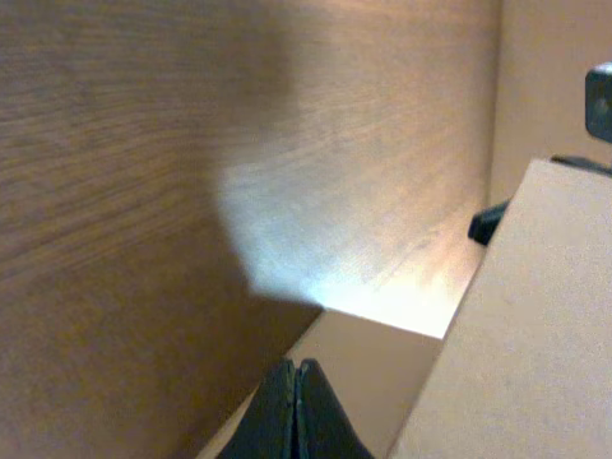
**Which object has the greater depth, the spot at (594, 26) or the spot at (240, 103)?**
The spot at (594, 26) is farther.

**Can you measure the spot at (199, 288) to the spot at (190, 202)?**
My estimate is 4.7cm.

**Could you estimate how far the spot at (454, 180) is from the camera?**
I'd say 62.1cm.

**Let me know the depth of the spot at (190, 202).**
21.0cm or so.

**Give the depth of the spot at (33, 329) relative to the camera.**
Approximately 15.4cm.

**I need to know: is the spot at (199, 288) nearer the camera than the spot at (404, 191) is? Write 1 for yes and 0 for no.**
1

